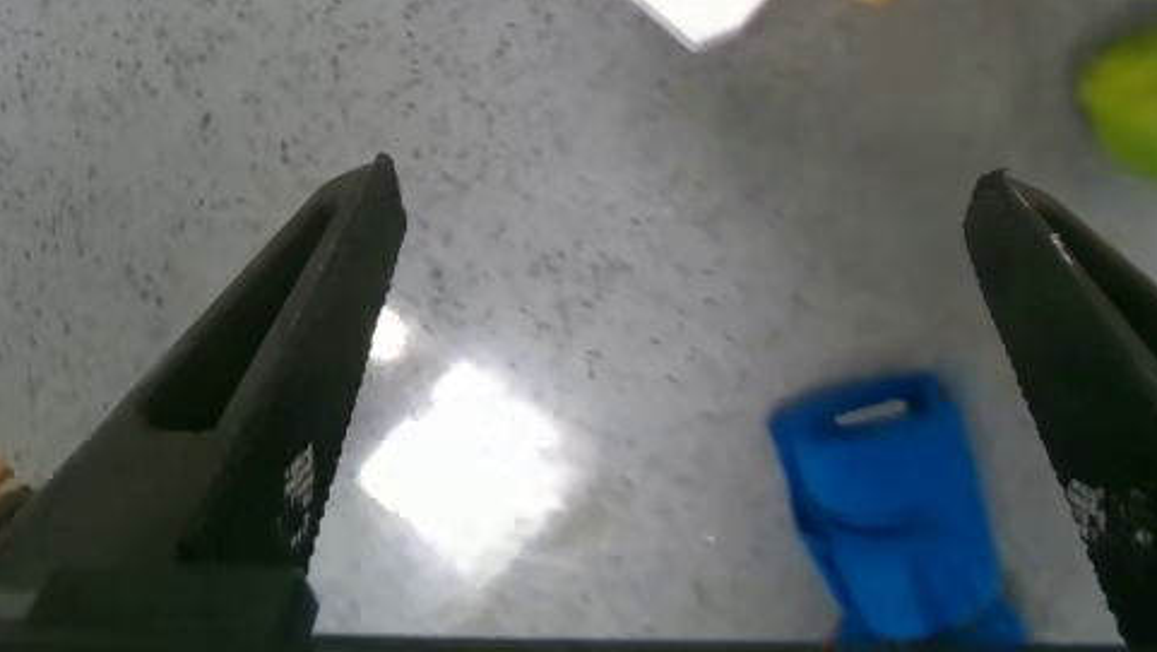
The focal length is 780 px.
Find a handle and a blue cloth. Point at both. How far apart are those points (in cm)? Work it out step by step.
Handle: at (708, 15), depth: about 25.2 cm
Blue cloth: at (879, 472), depth: about 25.2 cm
Gap across the image: about 15.8 cm
Depth gap = 25.2 - 25.2 = 0.0 cm
Distance = sqrt(gap across the image^2 + depth gap^2) = sqrt(15.8^2 + 0.0^2) = 15.8 cm
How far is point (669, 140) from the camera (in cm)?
29.7
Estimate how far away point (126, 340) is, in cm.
30.4
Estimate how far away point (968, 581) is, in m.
0.254
